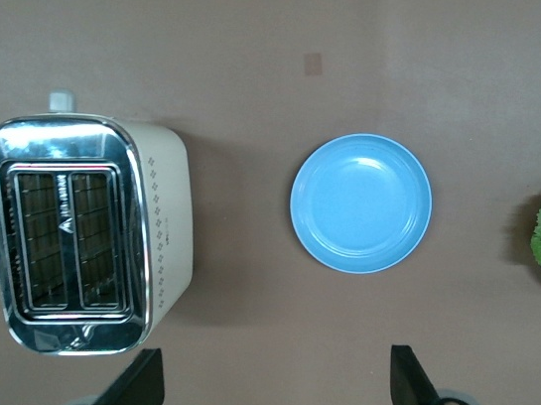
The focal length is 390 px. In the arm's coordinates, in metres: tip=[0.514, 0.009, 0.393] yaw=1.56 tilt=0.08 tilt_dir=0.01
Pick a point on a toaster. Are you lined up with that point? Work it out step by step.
Toaster: pixel (89, 190)
Spot straight below the gripper: (296, 207)
Error right in the image ≈ -0.210 m
Error up in the image ≈ 0.047 m
Image right, in the arm's axes = (cos(yaw), sin(yaw)) = (cos(1.56), sin(1.56)) = (0.011, 1.000)
Image up, in the arm's axes = (-sin(yaw), cos(yaw)) = (-1.000, 0.011)
Move = error right * image right + error up * image up = -0.210 * (0.011, 1.000) + 0.047 * (-1.000, 0.011) = (-0.049, -0.209) m
Goal = tip + move = (0.514, 0.009) + (-0.049, -0.209) = (0.465, -0.200) m
Distance to move = sqrt((-0.049)^2 + (-0.209)^2) = 0.215 m
Lined up (within 0.02 m)? 0.215 >= 0.02, so no
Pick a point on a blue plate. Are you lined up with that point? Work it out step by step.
Blue plate: pixel (361, 201)
Spot straight below the gripper: (296, 207)
Error right in the image ≈ 0.095 m
Error up in the image ≈ 0.005 m
Image right, in the arm's axes = (cos(yaw), sin(yaw)) = (cos(1.56), sin(1.56)) = (0.011, 1.000)
Image up, in the arm's axes = (-sin(yaw), cos(yaw)) = (-1.000, 0.011)
Move = error right * image right + error up * image up = 0.095 * (0.011, 1.000) + 0.005 * (-1.000, 0.011) = (-0.004, 0.095) m
Goal = tip + move = (0.514, 0.009) + (-0.004, 0.095) = (0.510, 0.104) m
Distance to move = sqrt((-0.004)^2 + 0.095^2) = 0.095 m
Lined up (within 0.02 m)? 0.095 >= 0.02, so no
